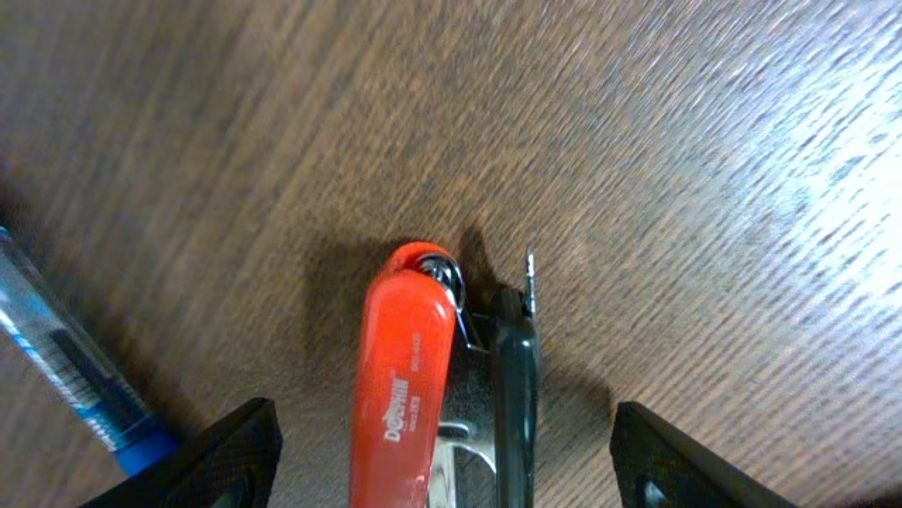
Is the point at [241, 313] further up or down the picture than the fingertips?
In the picture, the point at [241, 313] appears further up.
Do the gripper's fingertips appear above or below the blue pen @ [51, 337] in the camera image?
The gripper's fingertips appear below the blue pen @ [51, 337] in the camera image.
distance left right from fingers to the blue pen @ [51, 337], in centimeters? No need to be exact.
It comes to 9cm left.
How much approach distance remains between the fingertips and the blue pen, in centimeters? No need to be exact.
1cm along the approach axis.
